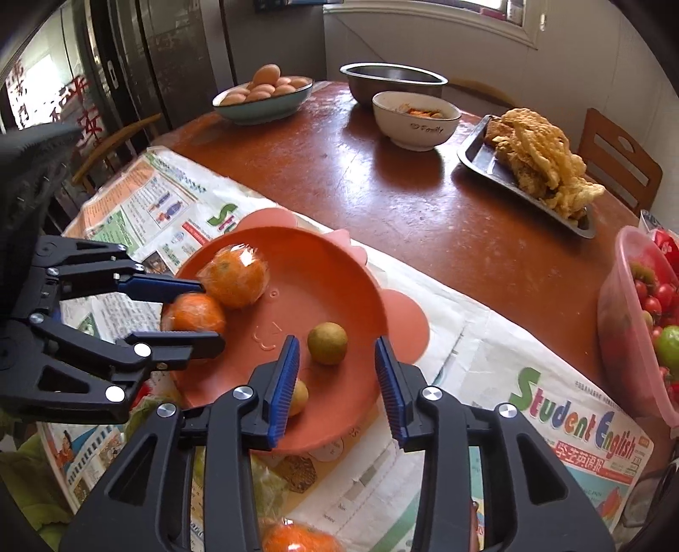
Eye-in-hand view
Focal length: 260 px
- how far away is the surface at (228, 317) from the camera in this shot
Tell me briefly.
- Along the camera's viewing axis, the surface at (228, 317) is 6.7 in out.
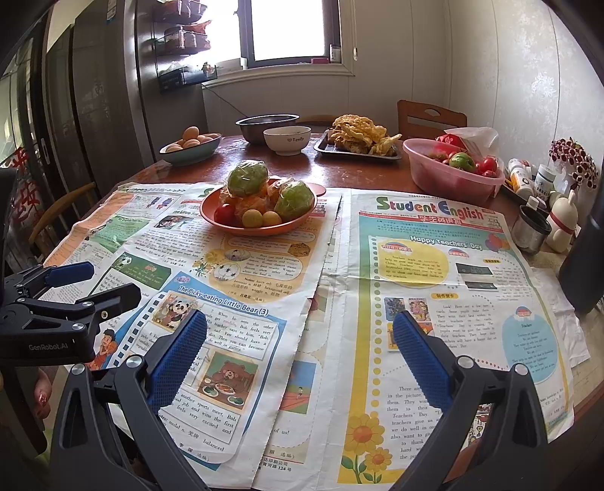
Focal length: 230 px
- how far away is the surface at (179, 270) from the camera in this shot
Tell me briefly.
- Along the camera's viewing axis, the surface at (179, 270) is 9.1 in out.
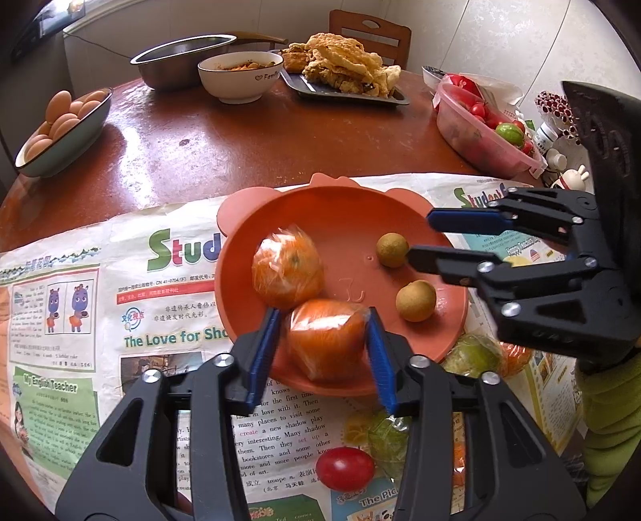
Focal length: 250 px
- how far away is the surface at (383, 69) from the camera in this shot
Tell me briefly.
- Along the camera's viewing axis, the surface at (383, 69) is 13.6 in out.
